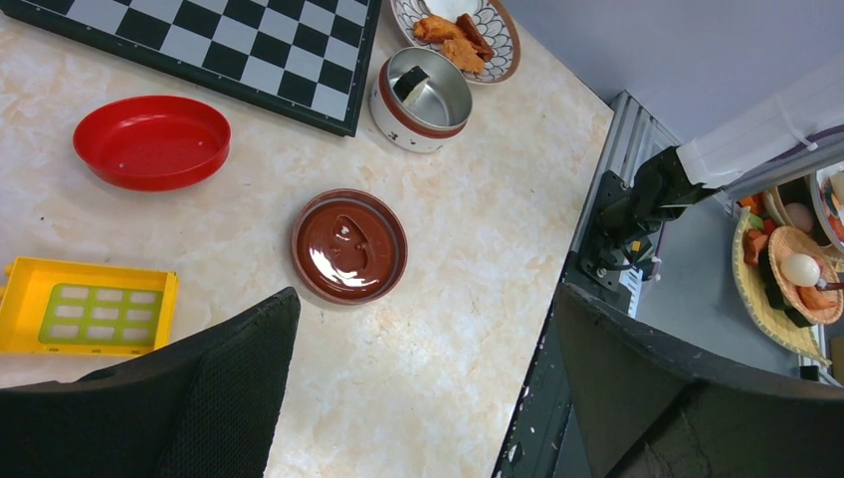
Q: the glossy brown-red round lid located at (349, 254) broader than 8 centimetres
True or false?
A: True
Q: At what distance from the camera does the glossy brown-red round lid located at (349, 254) appear? Use cm. Leave out the unit.
A: 42.9
Q: What is the distance between the camera and the chessboard located at (277, 52)? Use cm. Leave out the unit.
A: 45.1
